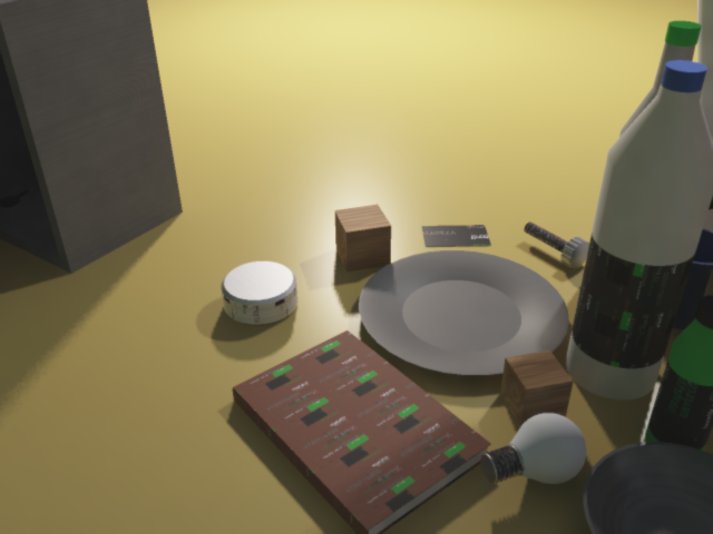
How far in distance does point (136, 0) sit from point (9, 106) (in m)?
0.343

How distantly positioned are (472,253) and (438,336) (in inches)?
6.26

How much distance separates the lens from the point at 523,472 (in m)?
0.574

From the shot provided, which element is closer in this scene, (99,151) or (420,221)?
(99,151)

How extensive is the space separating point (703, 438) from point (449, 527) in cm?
23.3

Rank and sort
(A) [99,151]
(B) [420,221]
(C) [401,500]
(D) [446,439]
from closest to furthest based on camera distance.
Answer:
(C) [401,500]
(D) [446,439]
(A) [99,151]
(B) [420,221]

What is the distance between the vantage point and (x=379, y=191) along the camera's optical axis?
1.046 meters

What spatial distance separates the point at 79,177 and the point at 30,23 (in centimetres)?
18.1

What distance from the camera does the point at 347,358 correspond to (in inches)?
27.84

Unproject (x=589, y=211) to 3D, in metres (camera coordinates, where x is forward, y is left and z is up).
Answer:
(0.989, -0.328, 0.077)

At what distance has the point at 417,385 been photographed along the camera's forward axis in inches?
26.52

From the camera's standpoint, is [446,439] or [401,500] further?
[446,439]

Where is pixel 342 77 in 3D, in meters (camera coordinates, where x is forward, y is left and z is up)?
(1.484, 0.029, 0.400)

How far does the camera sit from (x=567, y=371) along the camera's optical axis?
0.714 m

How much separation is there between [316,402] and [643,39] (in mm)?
1437

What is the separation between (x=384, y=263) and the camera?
0.877 metres

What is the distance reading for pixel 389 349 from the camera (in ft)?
2.361

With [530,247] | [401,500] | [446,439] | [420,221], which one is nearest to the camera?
[401,500]

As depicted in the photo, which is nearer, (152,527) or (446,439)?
(152,527)

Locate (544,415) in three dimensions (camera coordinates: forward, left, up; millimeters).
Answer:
(589, -157, -124)

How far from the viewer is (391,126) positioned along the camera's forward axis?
1257 mm

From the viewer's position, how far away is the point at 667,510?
56.8 centimetres

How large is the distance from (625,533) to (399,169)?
68.0cm
